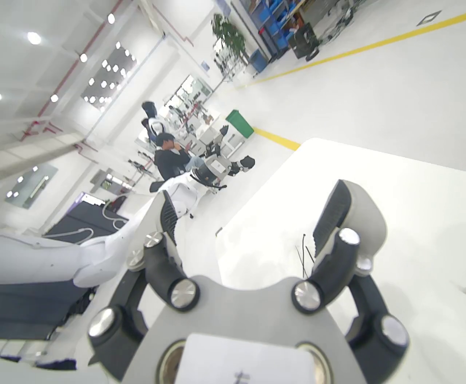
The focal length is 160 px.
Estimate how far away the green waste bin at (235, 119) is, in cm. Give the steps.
Actual size ~ 48.6 cm
Edges: (230, 113), (251, 133)
Size in pixels = sqrt((251 - 230)**2 + (133 - 113)**2) = 29 px
Distance from the camera = focal length * actual size / size in pixels = 160 * 48.6 / 29 = 268.1 cm
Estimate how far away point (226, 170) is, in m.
0.451
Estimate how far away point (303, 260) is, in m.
0.387
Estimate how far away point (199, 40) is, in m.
5.281
